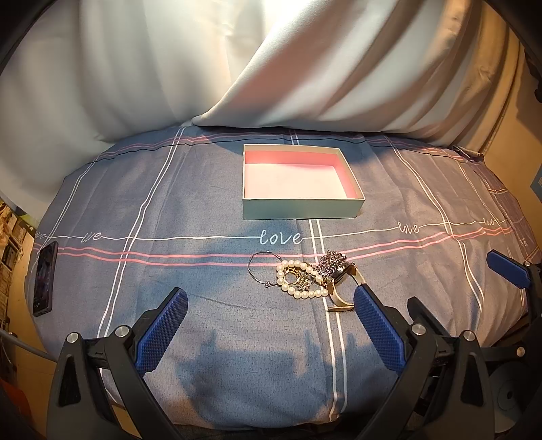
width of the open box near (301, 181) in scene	21.5cm.
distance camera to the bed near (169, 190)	37.0cm.
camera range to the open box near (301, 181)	39.6cm.
